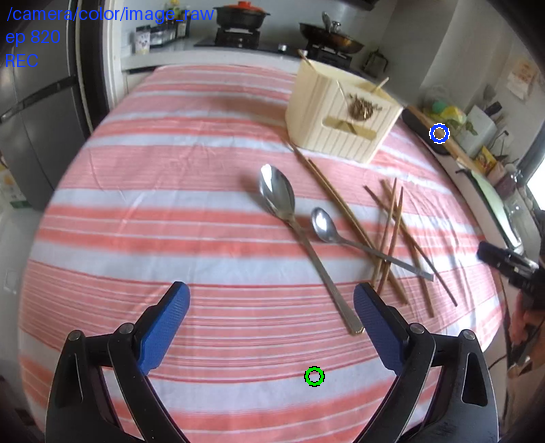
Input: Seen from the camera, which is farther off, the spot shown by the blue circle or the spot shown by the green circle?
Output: The spot shown by the blue circle, by depth.
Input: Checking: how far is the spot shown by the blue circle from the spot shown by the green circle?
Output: About 76 cm apart.
